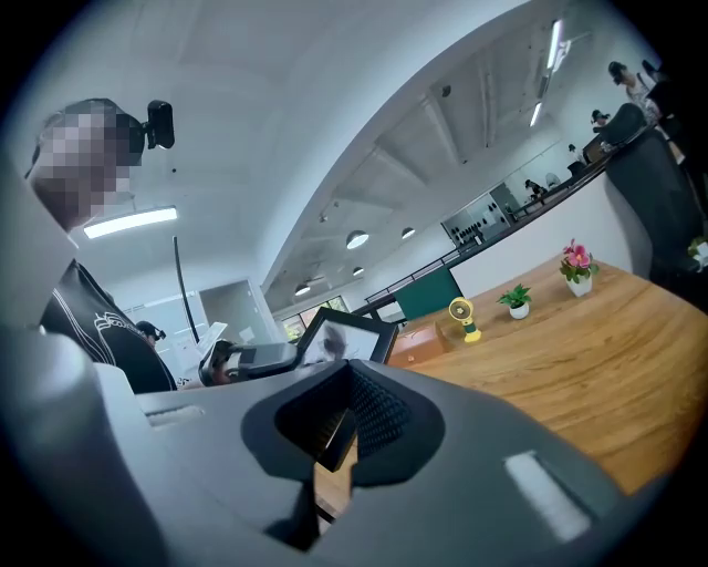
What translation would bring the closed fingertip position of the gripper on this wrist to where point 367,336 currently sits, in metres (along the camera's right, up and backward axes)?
(0.024, -0.010, -0.074)

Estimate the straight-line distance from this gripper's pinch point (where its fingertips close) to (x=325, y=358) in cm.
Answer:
8.1

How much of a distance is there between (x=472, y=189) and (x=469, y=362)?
6375 millimetres

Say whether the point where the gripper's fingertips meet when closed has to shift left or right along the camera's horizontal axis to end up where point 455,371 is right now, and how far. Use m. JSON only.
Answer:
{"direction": "right", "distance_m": 0.294}

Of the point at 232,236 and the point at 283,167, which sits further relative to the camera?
the point at 232,236

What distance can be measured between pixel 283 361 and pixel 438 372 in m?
0.463

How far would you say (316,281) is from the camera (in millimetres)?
5767

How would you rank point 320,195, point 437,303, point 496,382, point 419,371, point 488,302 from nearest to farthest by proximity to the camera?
point 496,382
point 419,371
point 488,302
point 437,303
point 320,195

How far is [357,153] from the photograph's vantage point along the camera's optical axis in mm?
1223

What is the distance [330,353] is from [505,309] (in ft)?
2.208

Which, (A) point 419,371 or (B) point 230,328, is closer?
(A) point 419,371

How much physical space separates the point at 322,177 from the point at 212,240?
8.526ft

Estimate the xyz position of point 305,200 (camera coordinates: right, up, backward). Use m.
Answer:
(-0.478, 0.809, -1.597)

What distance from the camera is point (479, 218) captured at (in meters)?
4.726

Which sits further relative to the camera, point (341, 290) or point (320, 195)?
point (341, 290)

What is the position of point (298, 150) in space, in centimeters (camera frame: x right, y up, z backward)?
(-59.8, 143.0, -153.0)

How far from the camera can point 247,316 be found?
2.688m

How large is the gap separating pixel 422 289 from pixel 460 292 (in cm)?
24.5

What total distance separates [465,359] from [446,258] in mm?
5969

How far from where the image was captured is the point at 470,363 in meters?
0.378

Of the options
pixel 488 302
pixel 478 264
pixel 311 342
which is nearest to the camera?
pixel 311 342

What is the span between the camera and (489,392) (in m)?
0.255

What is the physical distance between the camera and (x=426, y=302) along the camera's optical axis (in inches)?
40.34

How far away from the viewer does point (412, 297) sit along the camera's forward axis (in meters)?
1.094

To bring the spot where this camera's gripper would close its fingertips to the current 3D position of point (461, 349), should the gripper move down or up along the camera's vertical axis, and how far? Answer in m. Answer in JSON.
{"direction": "down", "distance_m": 0.173}

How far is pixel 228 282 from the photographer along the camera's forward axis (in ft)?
8.321

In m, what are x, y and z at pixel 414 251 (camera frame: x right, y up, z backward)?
(2.326, 1.050, -6.050)
